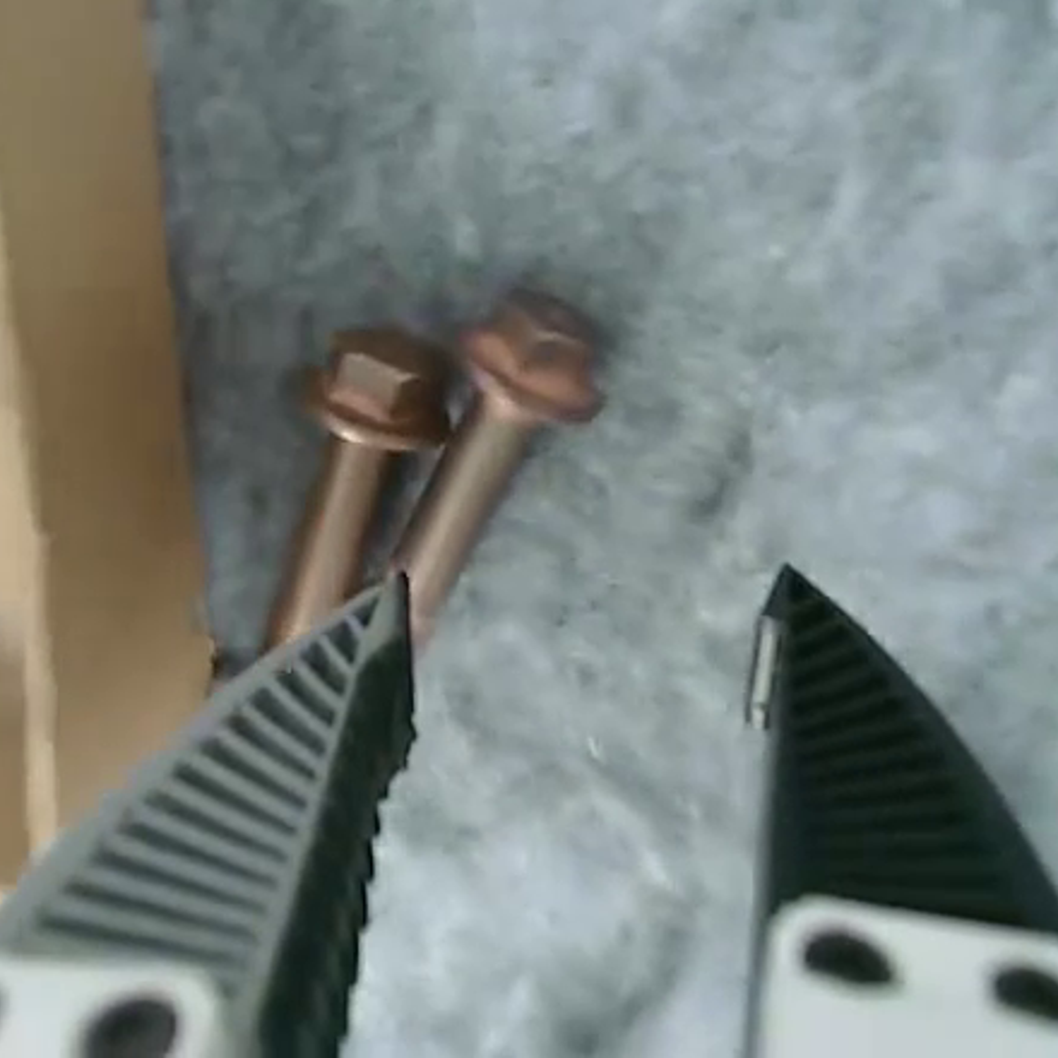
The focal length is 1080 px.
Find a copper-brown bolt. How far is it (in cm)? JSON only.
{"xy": [530, 354], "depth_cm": 13.9}
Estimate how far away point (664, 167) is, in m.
0.145
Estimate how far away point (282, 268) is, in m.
0.159
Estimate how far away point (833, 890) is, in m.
0.082
